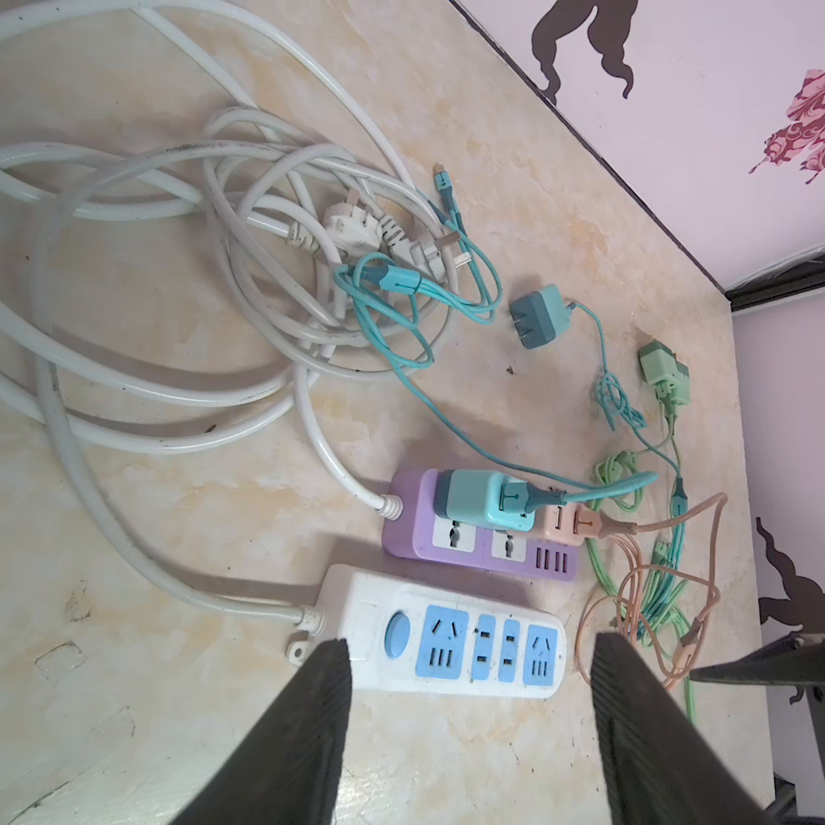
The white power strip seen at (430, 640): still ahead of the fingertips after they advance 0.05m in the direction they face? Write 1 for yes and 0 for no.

1

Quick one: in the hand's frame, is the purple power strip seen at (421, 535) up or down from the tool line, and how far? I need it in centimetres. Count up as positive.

-9.7

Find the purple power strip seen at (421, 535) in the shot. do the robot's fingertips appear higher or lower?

lower

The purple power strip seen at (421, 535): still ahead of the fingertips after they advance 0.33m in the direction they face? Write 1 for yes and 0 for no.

0

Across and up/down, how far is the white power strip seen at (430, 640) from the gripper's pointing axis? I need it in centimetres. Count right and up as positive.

-1.9, -14.3

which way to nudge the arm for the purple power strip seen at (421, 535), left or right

left

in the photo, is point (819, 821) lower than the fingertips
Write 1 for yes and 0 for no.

1

